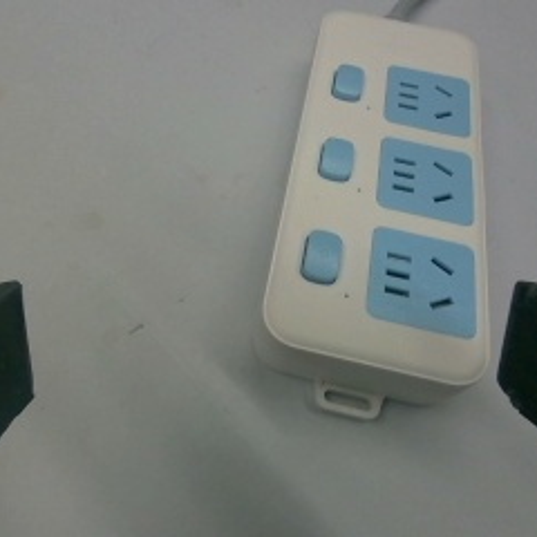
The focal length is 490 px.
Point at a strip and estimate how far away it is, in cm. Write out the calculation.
Pixel: (372, 211)
Endpoints: (280, 214), (483, 206)
Size in the image = sqrt((483 - 280)^2 + (214 - 206)^2) = 203 px
Actual size: about 7.3 cm
Distance from the camera = focal length * actual size / size in the image = 490 * 7.3 / 203 = 17.6 cm
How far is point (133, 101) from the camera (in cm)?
22.8
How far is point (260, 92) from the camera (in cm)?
23.5
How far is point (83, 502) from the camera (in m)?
0.147
